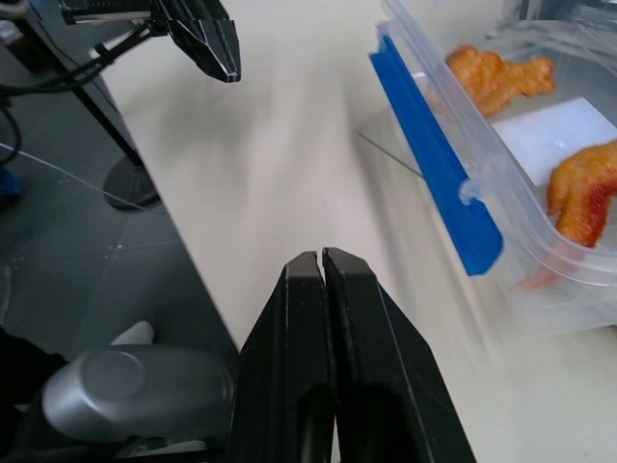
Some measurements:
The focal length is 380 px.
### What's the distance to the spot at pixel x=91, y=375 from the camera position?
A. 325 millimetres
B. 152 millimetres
A.

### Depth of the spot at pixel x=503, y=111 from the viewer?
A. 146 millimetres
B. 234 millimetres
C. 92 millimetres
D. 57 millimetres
B.

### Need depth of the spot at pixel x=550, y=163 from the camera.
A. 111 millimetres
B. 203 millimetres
B.

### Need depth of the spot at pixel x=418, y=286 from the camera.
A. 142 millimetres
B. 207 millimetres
B.

